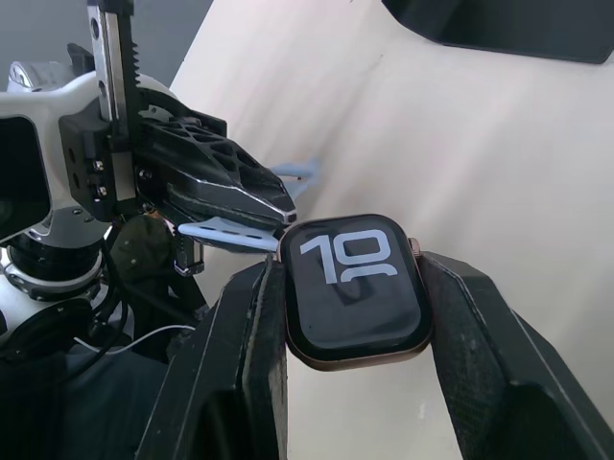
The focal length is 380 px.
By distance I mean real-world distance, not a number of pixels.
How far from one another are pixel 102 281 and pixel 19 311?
6.6 cm

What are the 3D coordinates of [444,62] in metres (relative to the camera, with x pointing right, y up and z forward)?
(0.079, 0.094, 0.212)

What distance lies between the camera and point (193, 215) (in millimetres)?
123

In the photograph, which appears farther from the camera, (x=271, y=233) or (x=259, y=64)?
(x=259, y=64)

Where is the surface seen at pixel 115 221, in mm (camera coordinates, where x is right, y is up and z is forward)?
(-75, 2, 149)

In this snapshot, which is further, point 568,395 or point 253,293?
point 253,293

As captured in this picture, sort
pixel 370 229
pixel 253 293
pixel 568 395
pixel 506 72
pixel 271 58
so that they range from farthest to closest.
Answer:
pixel 271 58 → pixel 506 72 → pixel 370 229 → pixel 253 293 → pixel 568 395

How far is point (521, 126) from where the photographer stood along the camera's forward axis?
0.540 ft

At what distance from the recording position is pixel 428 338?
0.09m

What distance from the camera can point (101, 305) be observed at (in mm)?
324

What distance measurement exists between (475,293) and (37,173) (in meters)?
0.17

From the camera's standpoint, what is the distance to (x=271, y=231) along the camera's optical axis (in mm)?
112

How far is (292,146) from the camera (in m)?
0.30

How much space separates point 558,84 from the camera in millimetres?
159

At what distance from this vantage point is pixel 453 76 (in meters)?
0.20

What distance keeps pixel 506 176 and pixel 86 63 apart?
21.0 centimetres

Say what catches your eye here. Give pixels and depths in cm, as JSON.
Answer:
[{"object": "pale blue strap", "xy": [235, 234], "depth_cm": 11.1}]
